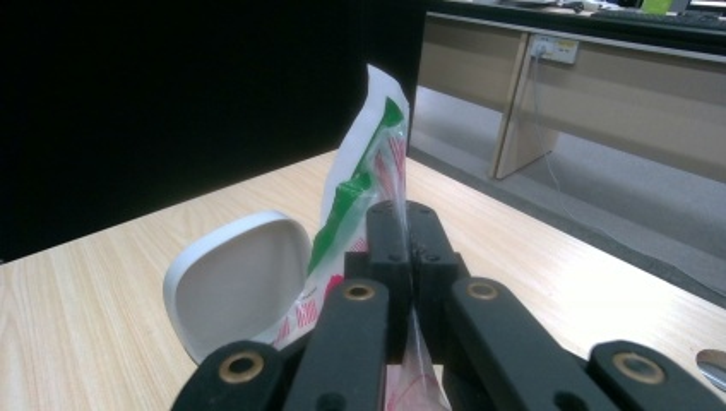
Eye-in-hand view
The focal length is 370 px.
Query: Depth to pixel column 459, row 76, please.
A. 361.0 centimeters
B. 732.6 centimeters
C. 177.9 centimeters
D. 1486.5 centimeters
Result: C
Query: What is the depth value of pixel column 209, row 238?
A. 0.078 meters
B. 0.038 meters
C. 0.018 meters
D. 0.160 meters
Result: D
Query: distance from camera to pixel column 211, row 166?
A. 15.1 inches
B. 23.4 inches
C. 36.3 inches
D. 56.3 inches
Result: C
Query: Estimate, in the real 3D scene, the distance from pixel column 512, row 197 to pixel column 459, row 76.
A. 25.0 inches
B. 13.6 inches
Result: A
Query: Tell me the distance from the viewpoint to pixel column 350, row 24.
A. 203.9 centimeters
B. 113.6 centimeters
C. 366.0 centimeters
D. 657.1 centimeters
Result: B
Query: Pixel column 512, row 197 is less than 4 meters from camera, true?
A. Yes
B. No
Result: A
